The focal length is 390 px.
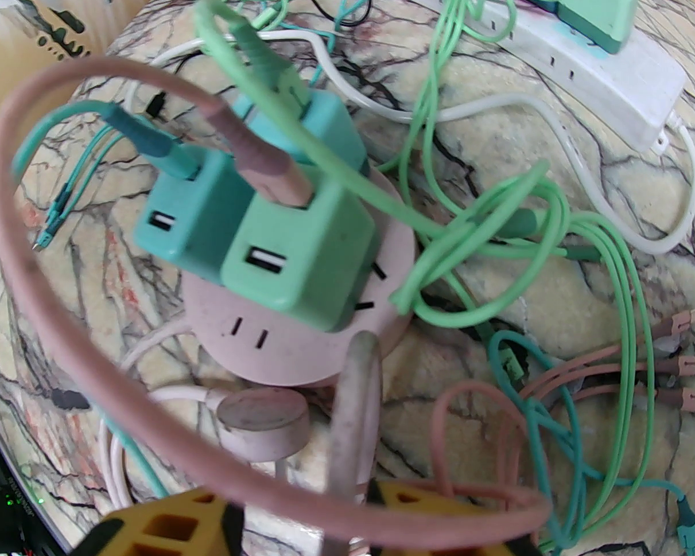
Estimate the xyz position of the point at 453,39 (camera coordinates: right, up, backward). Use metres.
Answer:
(0.066, 0.139, -0.187)

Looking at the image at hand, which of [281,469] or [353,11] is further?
[353,11]

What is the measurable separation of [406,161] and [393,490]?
14.4 centimetres

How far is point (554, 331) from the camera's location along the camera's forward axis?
0.465ft

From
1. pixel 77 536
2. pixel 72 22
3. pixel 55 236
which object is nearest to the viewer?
pixel 77 536

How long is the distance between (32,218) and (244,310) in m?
0.287

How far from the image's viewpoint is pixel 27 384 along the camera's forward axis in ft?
0.694

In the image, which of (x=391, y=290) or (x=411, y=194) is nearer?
(x=391, y=290)

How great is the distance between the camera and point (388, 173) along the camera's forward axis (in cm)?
18.0

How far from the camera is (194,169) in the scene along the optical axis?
11.0 cm

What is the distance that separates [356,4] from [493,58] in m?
0.109

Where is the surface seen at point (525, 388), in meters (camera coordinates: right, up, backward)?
(0.070, -0.042, -0.133)

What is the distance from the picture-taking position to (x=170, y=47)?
27.2 cm

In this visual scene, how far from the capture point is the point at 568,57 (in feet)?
0.483

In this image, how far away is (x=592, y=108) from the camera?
161mm

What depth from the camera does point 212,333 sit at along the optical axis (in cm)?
14.8

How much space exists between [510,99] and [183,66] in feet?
0.801

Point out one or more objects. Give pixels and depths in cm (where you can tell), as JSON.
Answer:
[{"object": "round socket", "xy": [311, 353], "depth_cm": 13.6}, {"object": "thick pink cable", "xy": [357, 392]}]
